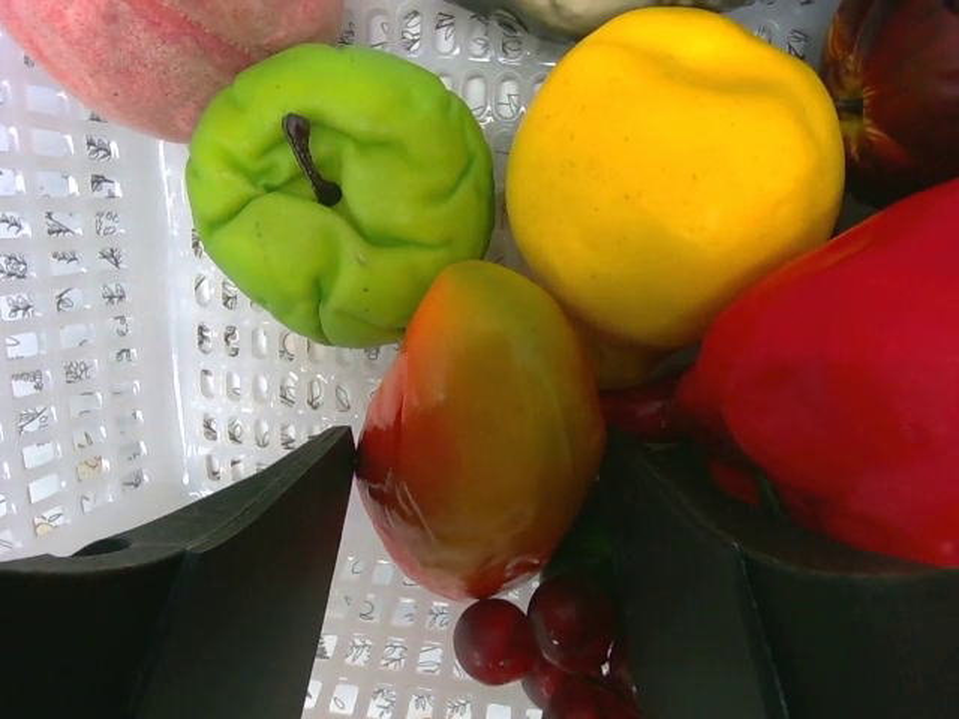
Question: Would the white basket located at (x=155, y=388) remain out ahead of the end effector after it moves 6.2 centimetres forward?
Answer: No

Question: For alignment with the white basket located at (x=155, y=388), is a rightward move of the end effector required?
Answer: No

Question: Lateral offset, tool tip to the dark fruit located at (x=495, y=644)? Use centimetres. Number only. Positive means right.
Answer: 0.5

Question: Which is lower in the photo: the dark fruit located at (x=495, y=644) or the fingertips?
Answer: The dark fruit located at (x=495, y=644)

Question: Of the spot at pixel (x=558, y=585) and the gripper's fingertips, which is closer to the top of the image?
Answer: The gripper's fingertips

